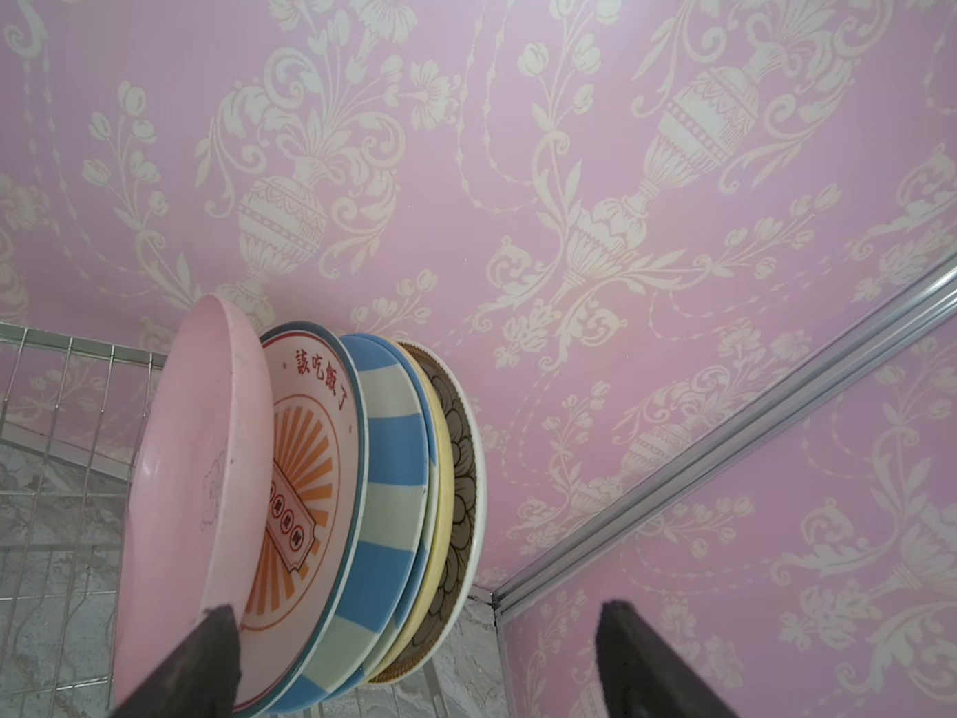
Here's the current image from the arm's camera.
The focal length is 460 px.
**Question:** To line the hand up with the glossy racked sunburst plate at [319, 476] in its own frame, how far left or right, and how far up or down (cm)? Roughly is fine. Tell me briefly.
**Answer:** You'd move 5 cm left and 7 cm down.

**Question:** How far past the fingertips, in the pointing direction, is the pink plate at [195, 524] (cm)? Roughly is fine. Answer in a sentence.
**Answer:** The approach-axis offset between the TCP and the pink plate at [195, 524] is 13 cm.

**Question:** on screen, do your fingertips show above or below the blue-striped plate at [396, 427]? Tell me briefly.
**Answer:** The fingertips appear below the blue-striped plate at [396, 427] in the photo.

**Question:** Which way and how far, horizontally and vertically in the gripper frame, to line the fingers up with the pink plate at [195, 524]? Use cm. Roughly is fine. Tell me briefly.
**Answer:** Move 12 cm left and 10 cm down.

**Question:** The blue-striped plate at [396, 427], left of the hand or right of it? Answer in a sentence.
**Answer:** To line up with the blue-striped plate at [396, 427], the gripper must shift left.

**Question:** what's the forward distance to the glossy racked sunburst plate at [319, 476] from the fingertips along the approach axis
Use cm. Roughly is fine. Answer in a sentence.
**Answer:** Only counting the approach direction, the glossy racked sunburst plate at [319, 476] is forward of the fingertip plane by 14 cm.

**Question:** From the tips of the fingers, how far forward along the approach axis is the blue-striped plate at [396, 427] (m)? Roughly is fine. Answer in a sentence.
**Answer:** Ignoring sideways offset, the blue-striped plate at [396, 427] is ahead of the fingertips along the tool axis by 0.15 m.

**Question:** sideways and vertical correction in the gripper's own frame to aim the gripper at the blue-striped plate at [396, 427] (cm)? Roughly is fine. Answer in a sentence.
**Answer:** It's 1 cm left and 5 cm down in the gripper's frame.

